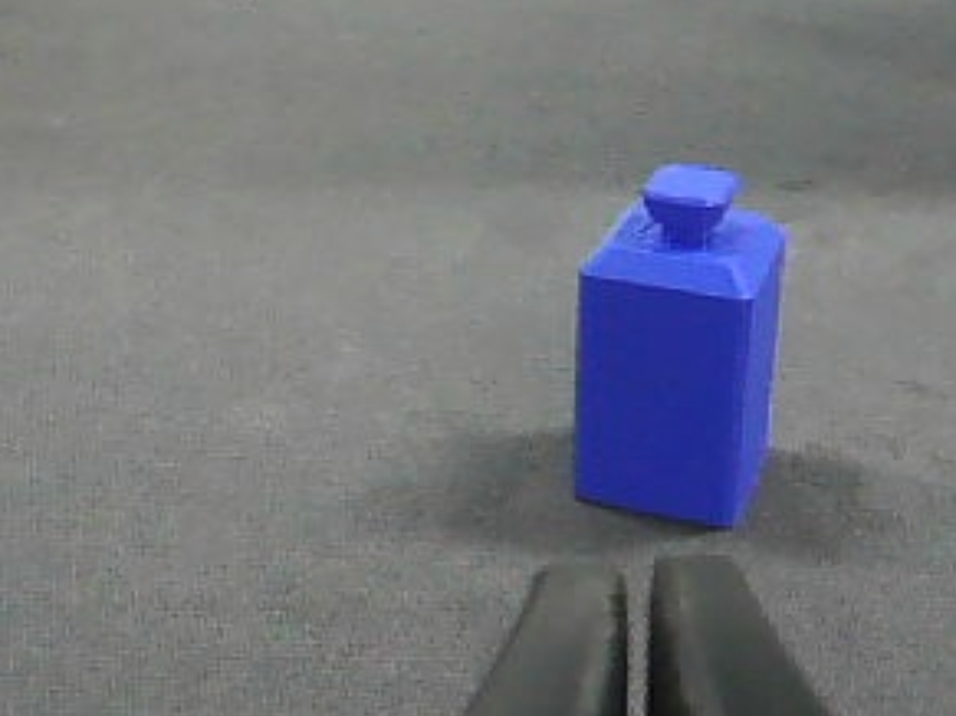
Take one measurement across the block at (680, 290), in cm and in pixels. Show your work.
True size: about 9.3 cm
Edges: (660, 516), (692, 166)
Apparent size = sqrt((692 - 660)^2 + (516 - 166)^2) = 351 px
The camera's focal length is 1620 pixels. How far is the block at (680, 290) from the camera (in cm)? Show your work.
Depth = focal length * true size / apparent size = 1620 * 9.3 / 351 = 42.9 cm
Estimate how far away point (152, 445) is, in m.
0.46
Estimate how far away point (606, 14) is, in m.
0.87
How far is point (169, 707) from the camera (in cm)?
36.4
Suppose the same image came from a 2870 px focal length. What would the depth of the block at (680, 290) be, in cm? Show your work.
Depth = focal length * true size / apparent size = 2870 * 9.3 / 351 = 76.0 cm
